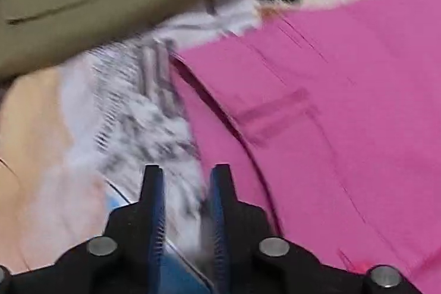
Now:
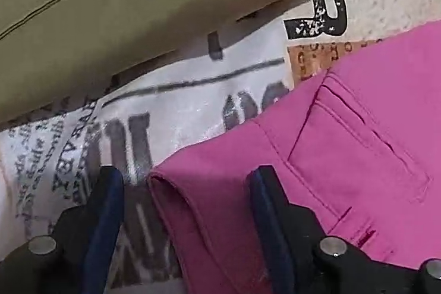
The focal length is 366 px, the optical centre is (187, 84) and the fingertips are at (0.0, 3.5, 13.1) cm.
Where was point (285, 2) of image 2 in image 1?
out of view
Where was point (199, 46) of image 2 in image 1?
[203, 7]
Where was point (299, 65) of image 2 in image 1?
[266, 17]
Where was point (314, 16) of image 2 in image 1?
out of view
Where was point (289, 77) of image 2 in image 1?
[258, 23]
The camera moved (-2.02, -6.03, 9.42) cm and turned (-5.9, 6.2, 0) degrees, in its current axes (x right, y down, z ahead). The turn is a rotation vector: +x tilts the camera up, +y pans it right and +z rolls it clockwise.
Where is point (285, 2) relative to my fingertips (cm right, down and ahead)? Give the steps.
In image 1: out of view, so can't triangulate
Estimated depth ~ 14.7 cm
Right of the camera ~ 4.1 cm
Down from the camera ~ -3.4 cm
From the fingertips = (right, down, depth) - fingertips = (4.1, -3.4, 14.7) - (0.0, 3.5, 13.1) = (4.1, -6.9, 1.6) cm
Between the fingers? no
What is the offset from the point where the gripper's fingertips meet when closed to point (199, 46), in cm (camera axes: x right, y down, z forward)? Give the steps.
In image 1: (203, 7)
Lens distortion: small
With the camera's turn undone = (203, 7) rotated by (5.9, -6.2, 0) degrees = (163, -34)
Shift in y = -34 - 46 = -80 px
Pixels from centre = -34 - 84 = -118 px
Depth = (focal length * move down - pixels from centre * move ahead) / shift = (366 * (-6.03) - (-118) * 9.42) / (-80) = (-2206.98 - (-1111.56)) / (-80) = -1095.42 / (-80) = 13.7 cm
Right of the camera = (x - centre x) * depth / focal length = (199 - 187) * 13.7 / 366 = 0.4 cm
Down from the camera = (y - centre y) * depth / focal length = (46 - 84) * 13.7 / 366 = -1.4 cm
From the fingertips = (right, down, depth) - fingertips = (0.4, -1.4, 13.7) - (0.0, 3.5, 13.1) = (0.4, -4.9, 0.6) cm
Between the fingers? no
